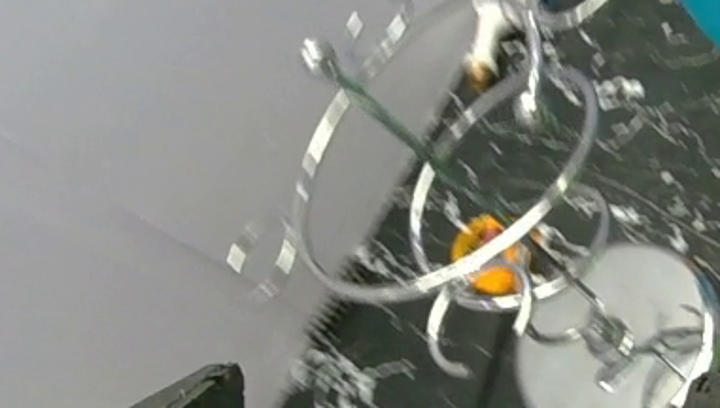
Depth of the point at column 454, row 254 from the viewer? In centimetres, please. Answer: I'd say 65.5 centimetres.
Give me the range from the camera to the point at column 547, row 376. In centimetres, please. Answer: I'd estimate 51.6 centimetres.
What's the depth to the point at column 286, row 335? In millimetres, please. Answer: It's about 704 millimetres away.
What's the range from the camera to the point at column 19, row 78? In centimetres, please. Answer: The camera is 56.0 centimetres from the point at column 19, row 78.
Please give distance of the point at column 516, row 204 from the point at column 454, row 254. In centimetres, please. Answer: Roughly 6.5 centimetres in a straight line.
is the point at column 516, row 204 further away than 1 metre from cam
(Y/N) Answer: N.
